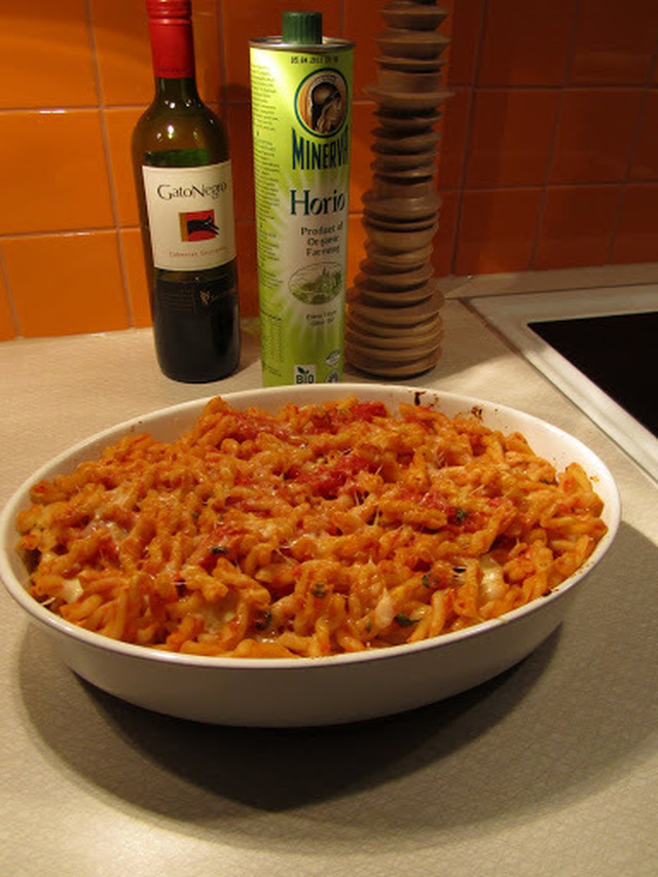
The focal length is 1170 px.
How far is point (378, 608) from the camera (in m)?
0.72
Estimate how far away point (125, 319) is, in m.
1.15
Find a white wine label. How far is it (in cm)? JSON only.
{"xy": [190, 216], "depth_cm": 95.3}
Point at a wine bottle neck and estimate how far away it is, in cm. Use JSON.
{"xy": [172, 48], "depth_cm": 90.6}
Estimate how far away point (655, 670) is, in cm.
77.3
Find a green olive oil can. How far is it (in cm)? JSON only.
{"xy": [302, 197], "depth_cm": 92.2}
